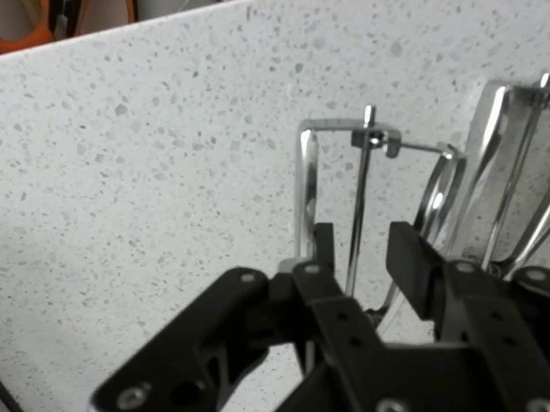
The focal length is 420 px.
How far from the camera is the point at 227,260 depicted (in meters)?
0.220

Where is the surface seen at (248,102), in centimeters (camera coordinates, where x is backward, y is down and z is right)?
(-18.3, -4.5, -1.1)

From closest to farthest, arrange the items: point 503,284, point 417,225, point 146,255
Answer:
1. point 503,284
2. point 417,225
3. point 146,255

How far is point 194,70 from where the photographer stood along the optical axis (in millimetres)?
176

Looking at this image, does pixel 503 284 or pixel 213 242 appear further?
pixel 213 242

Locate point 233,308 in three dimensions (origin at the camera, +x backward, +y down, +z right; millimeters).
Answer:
(-108, 26, -11)

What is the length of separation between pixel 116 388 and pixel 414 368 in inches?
2.38

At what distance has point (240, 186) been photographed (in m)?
0.201

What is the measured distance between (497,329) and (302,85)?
12.4cm

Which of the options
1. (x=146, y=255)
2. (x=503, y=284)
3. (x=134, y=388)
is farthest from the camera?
(x=146, y=255)

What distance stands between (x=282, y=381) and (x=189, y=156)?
15.9cm

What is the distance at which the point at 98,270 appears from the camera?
22.0 cm

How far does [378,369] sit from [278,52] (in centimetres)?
13.5

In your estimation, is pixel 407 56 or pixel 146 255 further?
pixel 146 255

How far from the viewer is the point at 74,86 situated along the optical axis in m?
0.178

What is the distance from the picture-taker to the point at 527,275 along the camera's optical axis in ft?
0.402

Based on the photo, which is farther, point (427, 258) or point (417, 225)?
point (417, 225)

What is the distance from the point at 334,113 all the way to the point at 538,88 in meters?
0.084

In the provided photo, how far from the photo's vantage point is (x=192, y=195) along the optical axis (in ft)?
0.664

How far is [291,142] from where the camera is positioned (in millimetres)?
192

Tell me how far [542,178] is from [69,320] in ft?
0.849

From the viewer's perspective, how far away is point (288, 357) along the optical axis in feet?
0.843

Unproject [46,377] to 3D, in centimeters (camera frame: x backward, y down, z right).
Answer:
(-25.4, 10.3, -13.7)
